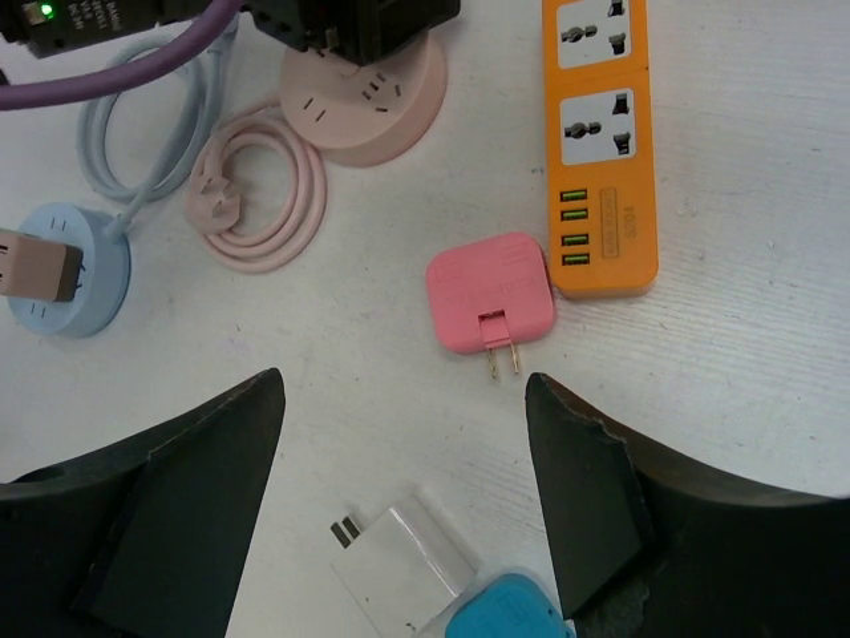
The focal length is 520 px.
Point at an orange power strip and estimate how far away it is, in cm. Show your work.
Location: (600, 158)
Edges: (548, 149), (652, 146)
Apparent span = √((652 − 548)² + (149 − 146)²) = 104 px
Physical span ≈ 4.8 cm
Depth = focal length × physical span / apparent span = 520 × 4.8 / 104 = 24.0 cm
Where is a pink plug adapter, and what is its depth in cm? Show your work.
Location: (488, 286)
Edges: (433, 320), (551, 295)
Apparent span = √((551 − 433)² + (320 − 295)²) = 121 px
Physical span ≈ 6.4 cm
Depth = focal length × physical span / apparent span = 520 × 6.4 / 121 = 27.5 cm
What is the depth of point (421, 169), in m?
0.313
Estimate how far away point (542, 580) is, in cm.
26.9
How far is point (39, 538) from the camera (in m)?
0.056
